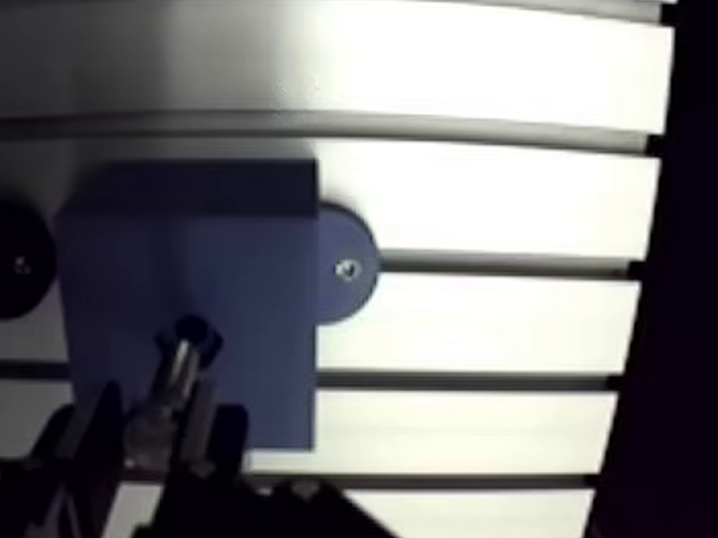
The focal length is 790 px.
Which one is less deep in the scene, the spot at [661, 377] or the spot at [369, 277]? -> spot at [369, 277]
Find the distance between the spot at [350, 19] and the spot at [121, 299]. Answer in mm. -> 122
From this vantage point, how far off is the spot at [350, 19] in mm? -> 258
